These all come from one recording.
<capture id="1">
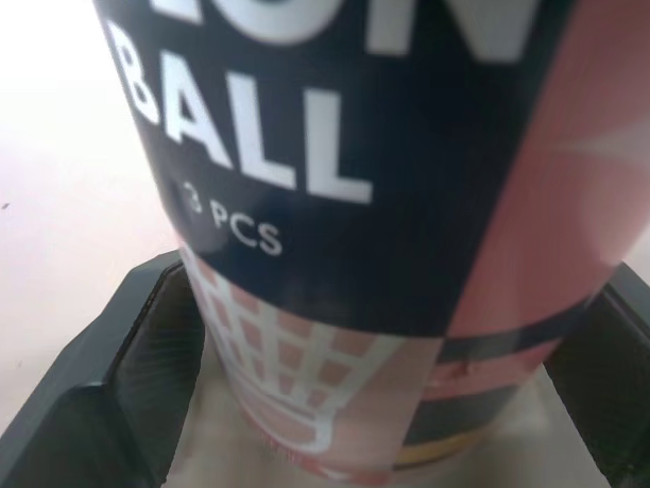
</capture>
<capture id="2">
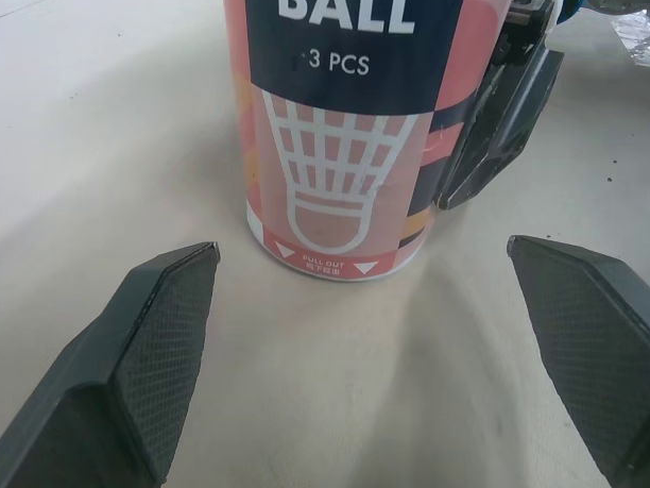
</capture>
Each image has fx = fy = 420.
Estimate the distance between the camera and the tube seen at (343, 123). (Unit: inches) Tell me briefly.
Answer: 3.2 inches from the camera.
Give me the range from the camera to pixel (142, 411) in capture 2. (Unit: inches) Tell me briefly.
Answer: Around 2.4 inches.
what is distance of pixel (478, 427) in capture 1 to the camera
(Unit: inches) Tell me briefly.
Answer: The camera is 2.7 inches from pixel (478, 427) in capture 1.
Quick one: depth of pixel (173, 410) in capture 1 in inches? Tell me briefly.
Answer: Roughly 2.7 inches.
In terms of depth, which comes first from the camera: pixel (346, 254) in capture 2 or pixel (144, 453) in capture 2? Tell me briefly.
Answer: Pixel (144, 453) in capture 2.
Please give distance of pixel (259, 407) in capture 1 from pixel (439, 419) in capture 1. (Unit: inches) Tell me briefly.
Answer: 1.1 inches
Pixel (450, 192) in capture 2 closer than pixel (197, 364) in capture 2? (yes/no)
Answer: no
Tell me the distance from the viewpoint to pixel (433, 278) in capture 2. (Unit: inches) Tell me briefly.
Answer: Somewhere near 4.8 inches.
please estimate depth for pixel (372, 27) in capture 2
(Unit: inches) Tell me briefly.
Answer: The camera is 2.7 inches from pixel (372, 27) in capture 2.
